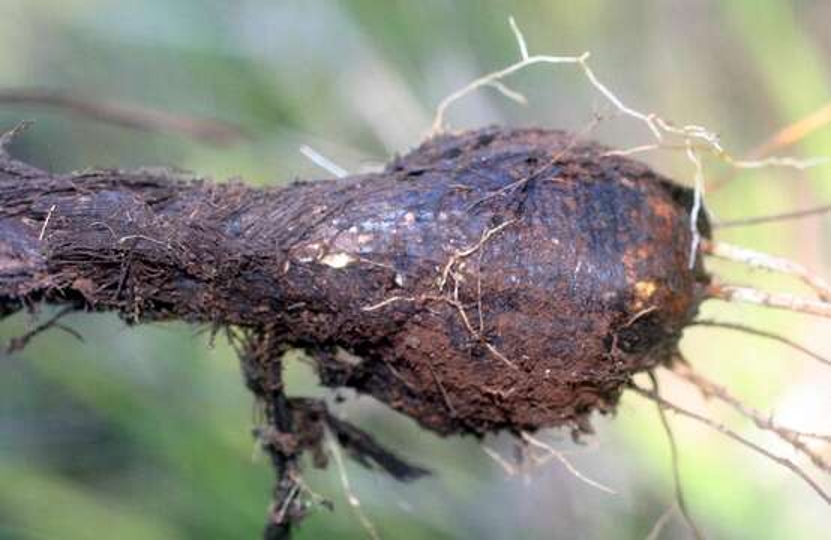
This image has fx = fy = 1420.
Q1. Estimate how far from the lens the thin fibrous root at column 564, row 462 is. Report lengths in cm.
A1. 12.2 cm.

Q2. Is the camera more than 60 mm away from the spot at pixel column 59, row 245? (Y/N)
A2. Y

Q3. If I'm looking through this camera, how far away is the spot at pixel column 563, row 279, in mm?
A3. That's 115 mm.

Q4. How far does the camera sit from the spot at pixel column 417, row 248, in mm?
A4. Approximately 116 mm.

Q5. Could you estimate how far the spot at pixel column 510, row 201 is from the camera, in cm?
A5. Close to 11.7 cm.

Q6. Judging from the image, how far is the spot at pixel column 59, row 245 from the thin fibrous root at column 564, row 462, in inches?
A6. Somewhere around 1.8 in.

